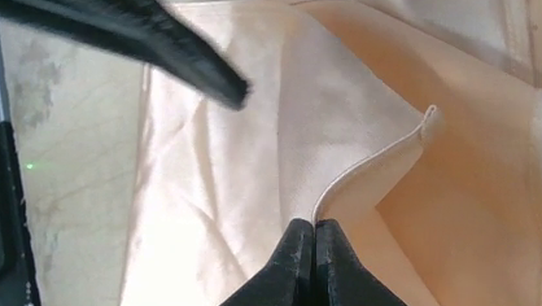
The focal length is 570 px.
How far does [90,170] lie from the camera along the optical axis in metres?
0.40

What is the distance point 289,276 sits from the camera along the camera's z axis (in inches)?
3.95

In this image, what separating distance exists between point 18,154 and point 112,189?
6.06 inches

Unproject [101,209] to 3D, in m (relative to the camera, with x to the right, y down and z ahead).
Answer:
(-0.111, 0.038, 0.382)

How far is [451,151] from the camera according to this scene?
20.5 centimetres

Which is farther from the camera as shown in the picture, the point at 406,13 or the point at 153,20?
the point at 406,13

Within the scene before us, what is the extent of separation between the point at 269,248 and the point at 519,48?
0.467ft

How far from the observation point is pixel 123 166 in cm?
36.9

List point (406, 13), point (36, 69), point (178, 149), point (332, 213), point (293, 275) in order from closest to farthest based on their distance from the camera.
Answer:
point (293, 275)
point (332, 213)
point (406, 13)
point (178, 149)
point (36, 69)

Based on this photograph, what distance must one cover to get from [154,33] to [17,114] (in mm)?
401

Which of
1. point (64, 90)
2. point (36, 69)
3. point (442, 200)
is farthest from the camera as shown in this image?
point (36, 69)

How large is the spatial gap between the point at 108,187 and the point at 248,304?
0.31 m

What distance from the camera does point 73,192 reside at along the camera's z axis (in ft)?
1.35

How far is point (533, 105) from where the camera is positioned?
18.2 cm

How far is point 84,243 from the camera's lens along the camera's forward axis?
1.290 ft

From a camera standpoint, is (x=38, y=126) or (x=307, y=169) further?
(x=38, y=126)

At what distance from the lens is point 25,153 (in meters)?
0.47

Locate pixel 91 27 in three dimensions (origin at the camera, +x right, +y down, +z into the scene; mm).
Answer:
(-50, -35, 163)

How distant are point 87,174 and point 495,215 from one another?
0.29 m

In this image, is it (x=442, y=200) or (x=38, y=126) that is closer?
(x=442, y=200)

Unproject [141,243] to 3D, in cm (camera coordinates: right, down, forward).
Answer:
(-7.6, 5.4, 34.3)

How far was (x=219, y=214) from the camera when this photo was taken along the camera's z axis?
295 mm

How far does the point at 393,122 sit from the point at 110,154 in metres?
0.23
